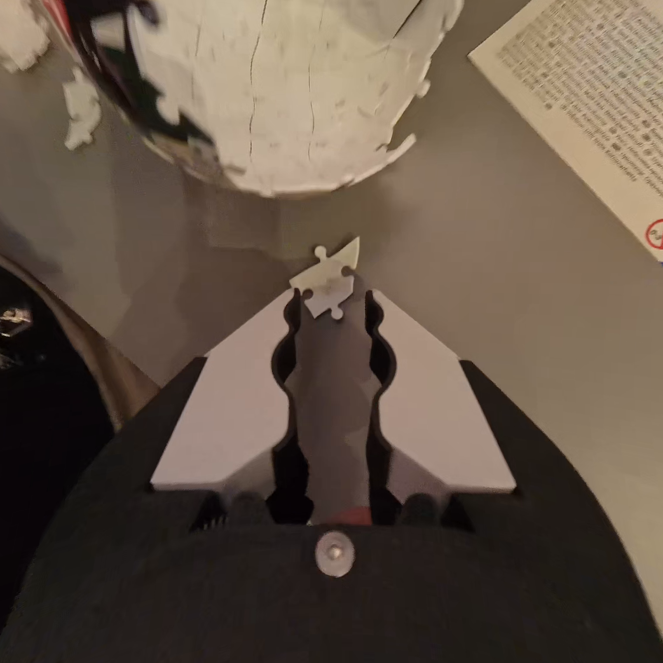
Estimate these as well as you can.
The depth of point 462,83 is 14.8 centimeters.
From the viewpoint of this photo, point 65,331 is 21.4 centimeters away.
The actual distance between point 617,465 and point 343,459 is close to 11.4 centimeters.
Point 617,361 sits 13.4 centimeters from the camera.
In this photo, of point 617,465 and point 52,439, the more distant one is point 52,439.
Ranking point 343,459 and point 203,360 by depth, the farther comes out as point 343,459.
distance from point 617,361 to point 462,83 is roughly 13.8 centimeters
